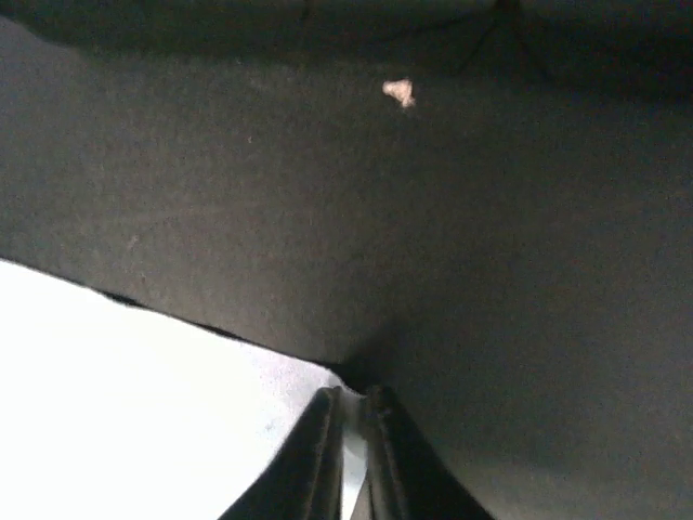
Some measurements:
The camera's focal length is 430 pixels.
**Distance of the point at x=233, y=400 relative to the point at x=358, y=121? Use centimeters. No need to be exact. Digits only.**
7

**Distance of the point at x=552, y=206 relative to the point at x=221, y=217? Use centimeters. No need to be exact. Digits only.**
7

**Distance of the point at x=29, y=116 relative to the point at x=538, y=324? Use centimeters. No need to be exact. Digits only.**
12

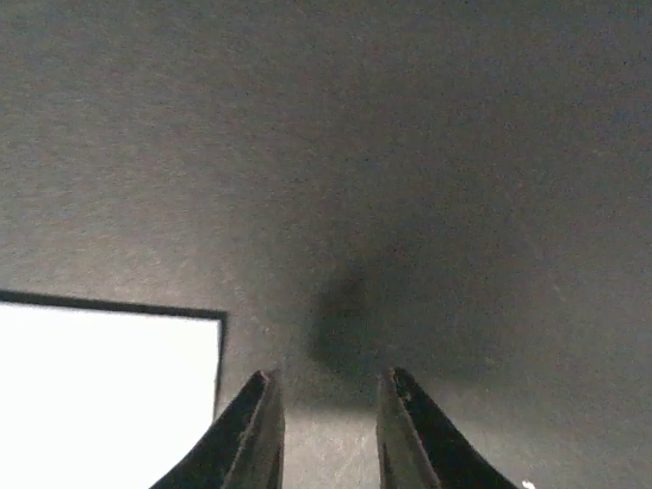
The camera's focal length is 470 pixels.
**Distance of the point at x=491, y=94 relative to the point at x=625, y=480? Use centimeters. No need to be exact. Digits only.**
10

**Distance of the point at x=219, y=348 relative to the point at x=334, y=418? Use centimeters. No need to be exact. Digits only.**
3

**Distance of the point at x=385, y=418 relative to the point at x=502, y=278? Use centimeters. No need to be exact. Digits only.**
4

